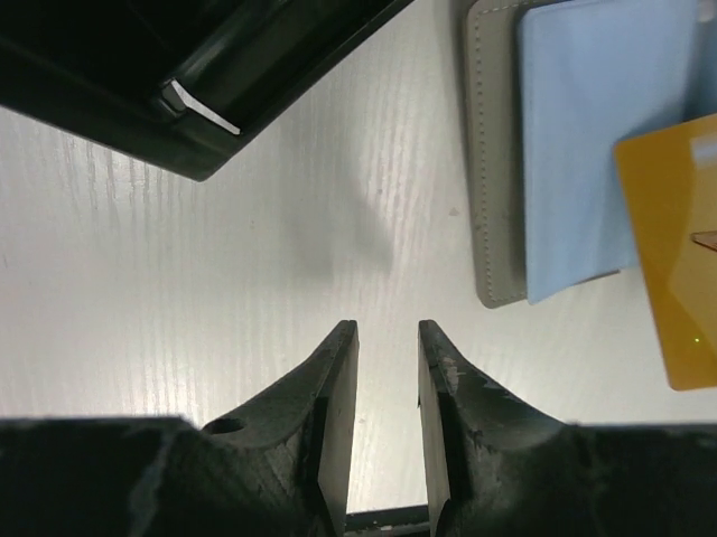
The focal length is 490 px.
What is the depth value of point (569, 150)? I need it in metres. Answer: approximately 0.152 metres
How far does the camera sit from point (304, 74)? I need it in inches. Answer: approximately 4.2 inches
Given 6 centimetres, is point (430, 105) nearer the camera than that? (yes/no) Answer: no
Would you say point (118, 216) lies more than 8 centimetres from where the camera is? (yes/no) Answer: yes
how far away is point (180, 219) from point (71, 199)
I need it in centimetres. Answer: approximately 2.9 centimetres
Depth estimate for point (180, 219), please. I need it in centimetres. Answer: approximately 14.9 centimetres
